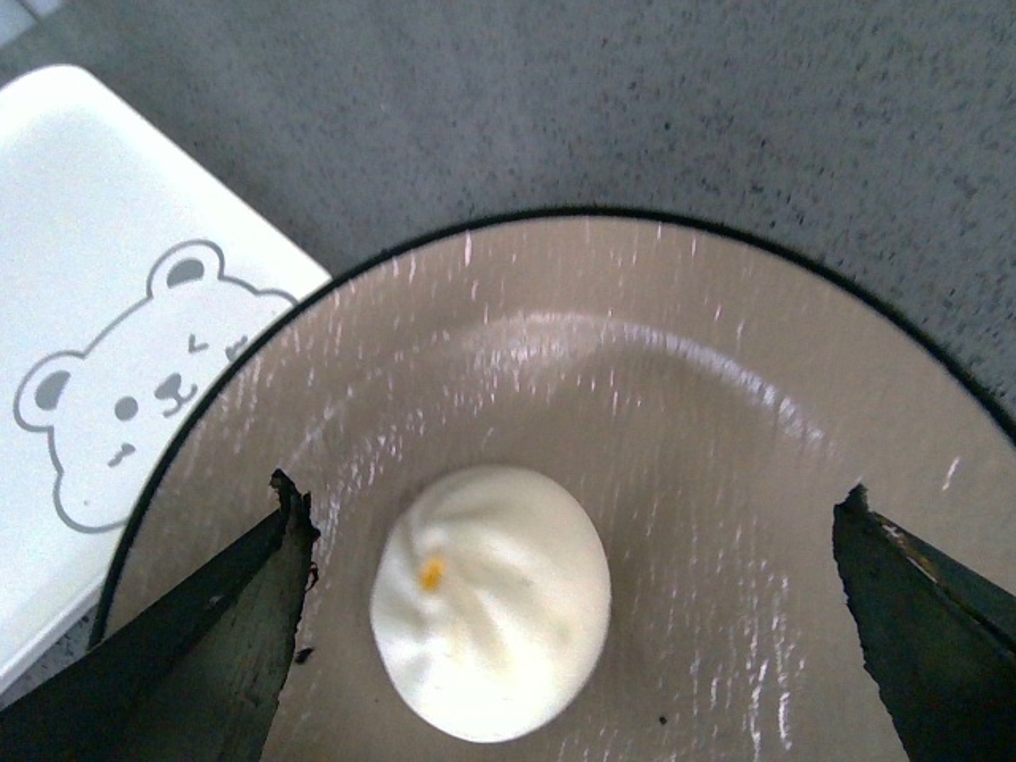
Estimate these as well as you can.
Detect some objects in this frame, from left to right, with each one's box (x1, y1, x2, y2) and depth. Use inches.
- white bear tray: [0, 67, 327, 691]; 10.5 in
- brown plate: [103, 216, 1016, 760]; 6.5 in

